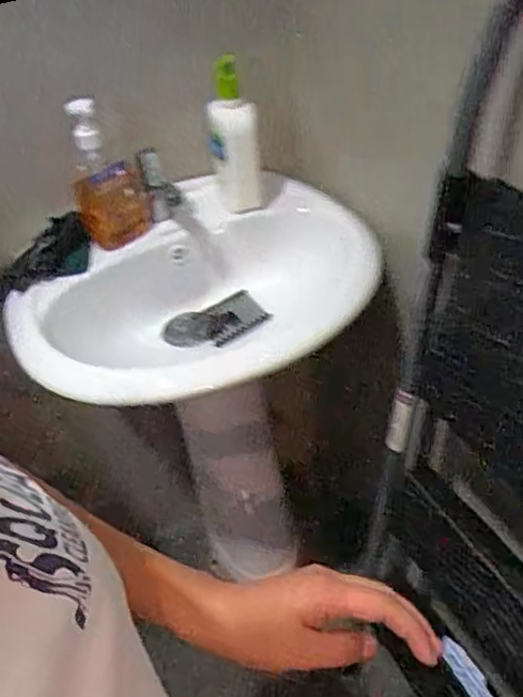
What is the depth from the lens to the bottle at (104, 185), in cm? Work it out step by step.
Edges: (69, 99), (133, 241)
Actual size across the line of sight ≈ 20.7 cm
Size in pixels = √((133 - 69)² + (241 - 99)²) = 156 px
Focal length ≈ 620 px
Depth = focal length · actual size / size in pixels = 620 · 20.7 / 156 = 82.3 cm
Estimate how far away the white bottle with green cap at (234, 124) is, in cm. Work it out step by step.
Edges: (226, 53), (240, 213)
Actual size across the line of sight ≈ 21.8 cm
Size in pixels = √((240 - 226)² + (213 - 53)²) = 161 px
Depth = focal length · actual size / size in pixels = 620 · 21.8 / 161 = 84.0 cm
